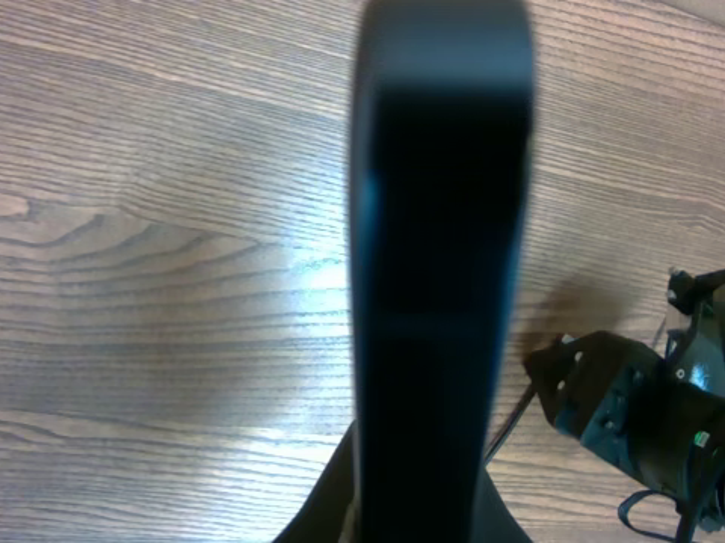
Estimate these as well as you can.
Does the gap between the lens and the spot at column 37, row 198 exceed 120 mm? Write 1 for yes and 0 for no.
1
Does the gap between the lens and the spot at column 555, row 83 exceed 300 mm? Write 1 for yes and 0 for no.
1
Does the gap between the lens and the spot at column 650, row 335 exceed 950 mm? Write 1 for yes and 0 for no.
0
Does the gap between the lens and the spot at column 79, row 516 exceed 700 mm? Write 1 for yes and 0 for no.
0
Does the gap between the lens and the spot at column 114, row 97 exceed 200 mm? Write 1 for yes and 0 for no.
1
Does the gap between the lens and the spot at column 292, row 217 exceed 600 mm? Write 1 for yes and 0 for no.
0
